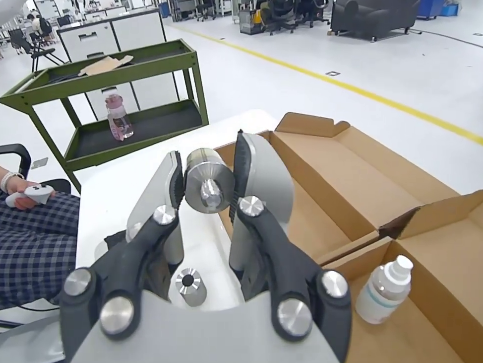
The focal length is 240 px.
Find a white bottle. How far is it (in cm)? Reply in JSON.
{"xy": [386, 288], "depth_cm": 24.1}
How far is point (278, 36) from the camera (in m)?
3.893
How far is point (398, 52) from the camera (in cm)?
251.0
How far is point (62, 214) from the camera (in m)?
0.651
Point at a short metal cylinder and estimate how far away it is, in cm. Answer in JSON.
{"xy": [208, 176], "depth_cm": 11.7}
